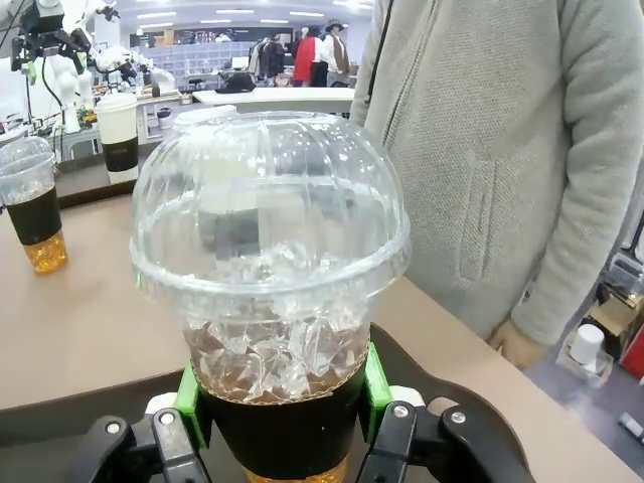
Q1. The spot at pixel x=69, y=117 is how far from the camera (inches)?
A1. The spot at pixel x=69, y=117 has a depth from the camera of 73.7 in.

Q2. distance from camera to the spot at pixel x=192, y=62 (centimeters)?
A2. The spot at pixel x=192, y=62 lies at roughly 502.4 cm from the camera.

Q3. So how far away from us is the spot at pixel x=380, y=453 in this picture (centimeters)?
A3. The distance between the lens and the spot at pixel x=380, y=453 is 8.0 cm.

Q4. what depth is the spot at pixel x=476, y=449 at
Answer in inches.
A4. The estimated depth of the spot at pixel x=476, y=449 from the camera is 3.1 in.

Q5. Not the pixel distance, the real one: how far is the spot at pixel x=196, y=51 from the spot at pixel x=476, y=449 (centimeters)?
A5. The spot at pixel x=476, y=449 lies at a distance from the spot at pixel x=196, y=51 of about 620.4 cm.

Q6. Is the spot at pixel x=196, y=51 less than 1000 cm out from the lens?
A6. yes

